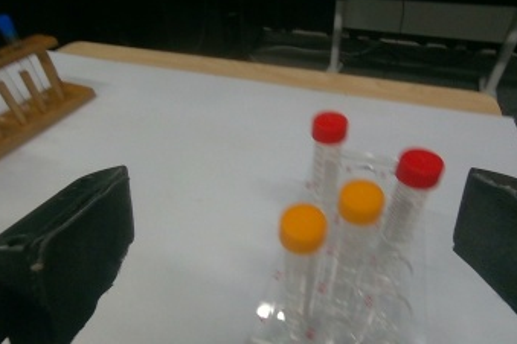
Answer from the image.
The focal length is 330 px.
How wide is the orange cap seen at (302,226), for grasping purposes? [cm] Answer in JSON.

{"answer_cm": 1.9}

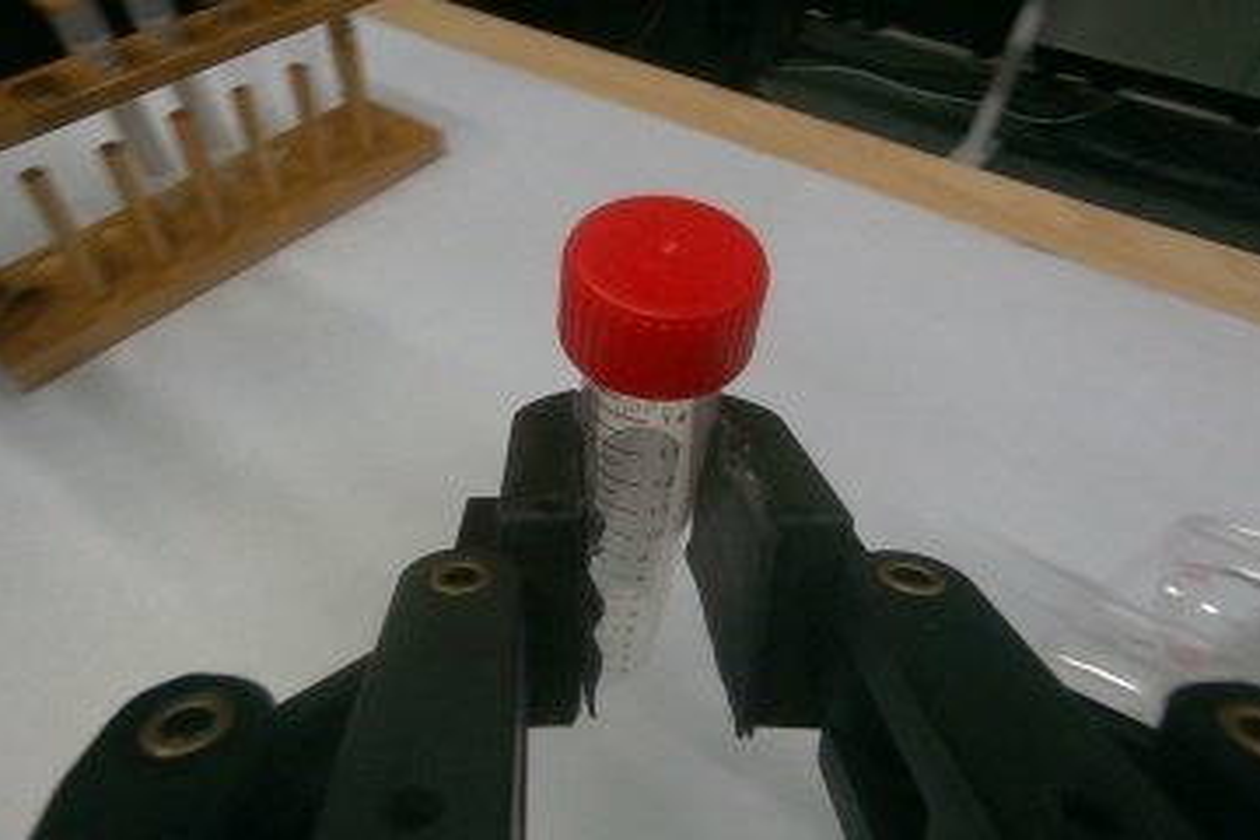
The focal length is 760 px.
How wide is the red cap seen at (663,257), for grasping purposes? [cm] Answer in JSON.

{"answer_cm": 1.6}

